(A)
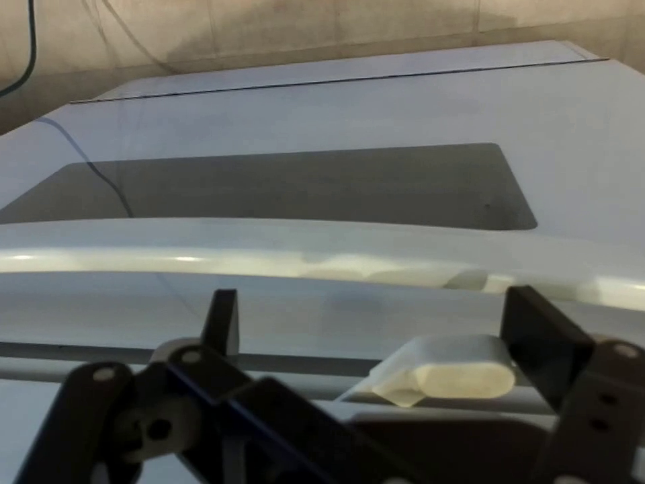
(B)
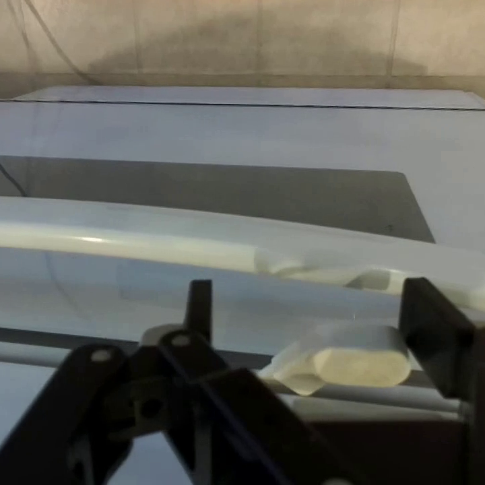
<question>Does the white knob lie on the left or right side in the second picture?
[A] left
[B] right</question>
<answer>[B] right</answer>
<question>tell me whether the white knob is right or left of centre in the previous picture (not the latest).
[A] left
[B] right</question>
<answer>[B] right</answer>
